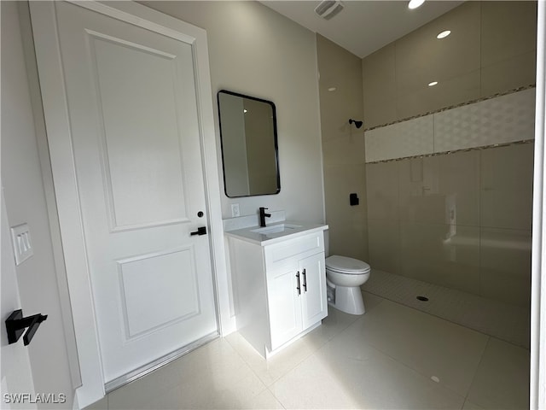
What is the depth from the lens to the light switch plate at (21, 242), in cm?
77.4
